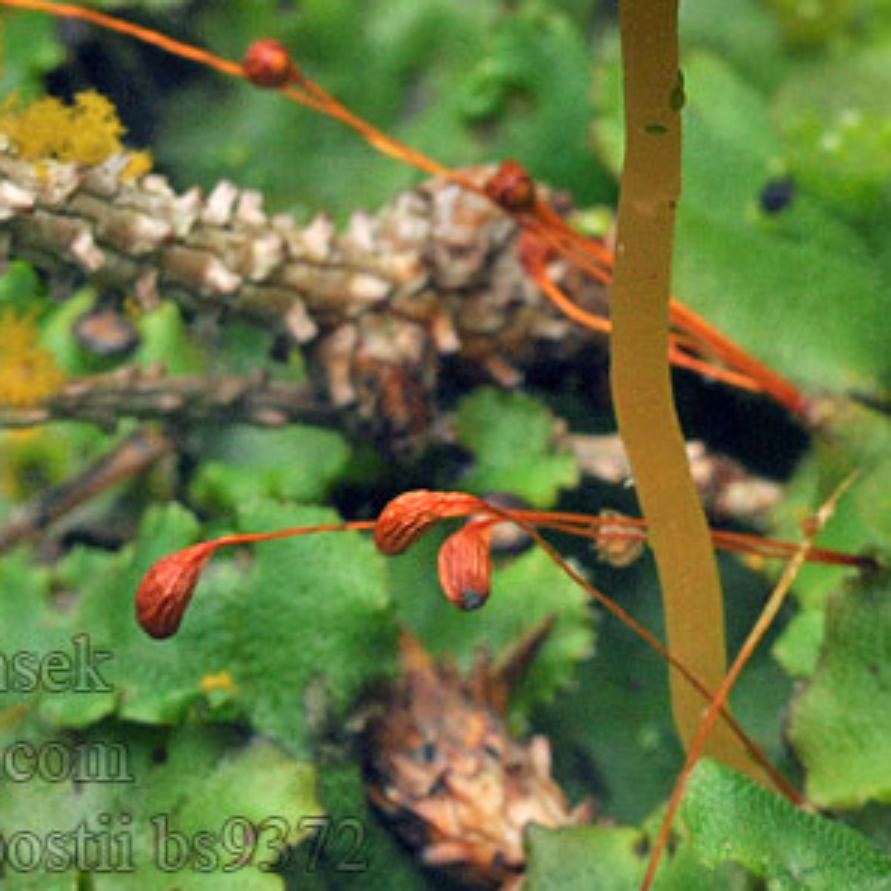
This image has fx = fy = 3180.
**How far off is the surface at (541,592) from whoever took this picture? Reply in plain English.**
13.6 cm from the camera.

**How far off is the surface at (433,379) from whoever took this picture? Reply in plain English.**
13.7 cm from the camera.

**How far off is the red sporophyte stalk seen at (481,568) from whoever took this picture? Reply in plain English.**
11.2 cm from the camera.

**How far off is the mushroom stem seen at (655,367) from whoever took this picture? Reply in plain English.**
11.8 cm from the camera.

**How far off is the dried twig seen at (244,265) from whoever took this picture? Reply in plain English.**
13.1 cm from the camera.

**How far off is the surface at (595,145) from whoever took this picture? Reply in plain English.**
14.6 cm from the camera.

